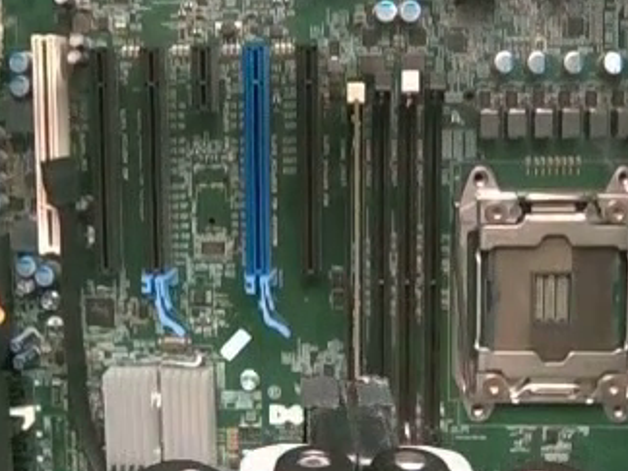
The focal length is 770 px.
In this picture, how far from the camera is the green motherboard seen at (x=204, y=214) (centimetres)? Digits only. 31.2
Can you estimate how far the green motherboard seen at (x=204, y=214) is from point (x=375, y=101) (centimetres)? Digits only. 8.3
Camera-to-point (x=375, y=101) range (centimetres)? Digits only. 29.5
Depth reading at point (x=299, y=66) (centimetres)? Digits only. 29.3
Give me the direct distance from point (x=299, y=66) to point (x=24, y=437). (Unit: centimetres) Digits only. 19.4
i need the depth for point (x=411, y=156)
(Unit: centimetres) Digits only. 30.2
